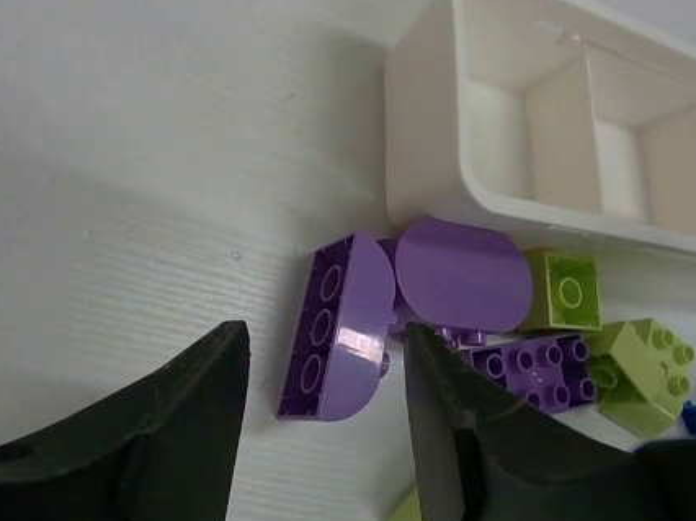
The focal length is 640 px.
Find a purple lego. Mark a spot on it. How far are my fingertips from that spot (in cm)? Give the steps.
Where the fingertips would meet: at (335, 335), depth ≈ 14.9 cm
Purple lego: at (340, 361), depth ≈ 20.0 cm
Ahead = object depth − fingertip depth = 20.0 − 14.9 = 5.1 cm
Right of the fingertips ≈ 0.0 cm
Down from the fingertips ≈ 1.4 cm
Total distance = √(ahead² + right² + down²) = √(5.1² + 0.0² + 1.4²) = 5.3 cm
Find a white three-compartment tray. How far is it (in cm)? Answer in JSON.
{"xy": [549, 121], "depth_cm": 29.2}
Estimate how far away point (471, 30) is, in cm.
26.4
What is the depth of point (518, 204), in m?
0.214
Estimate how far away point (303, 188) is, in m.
0.243
